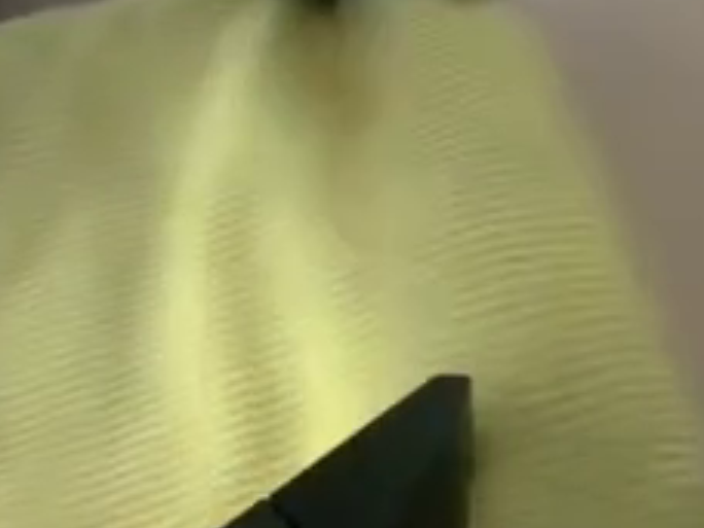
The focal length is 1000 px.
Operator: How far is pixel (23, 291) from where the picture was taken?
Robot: 16.6 centimetres
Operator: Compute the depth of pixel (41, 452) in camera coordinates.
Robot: 15.1 centimetres
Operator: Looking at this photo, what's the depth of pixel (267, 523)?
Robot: 7.3 centimetres
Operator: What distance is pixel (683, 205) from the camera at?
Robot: 16.1 centimetres
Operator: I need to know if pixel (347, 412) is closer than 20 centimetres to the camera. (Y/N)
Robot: Y
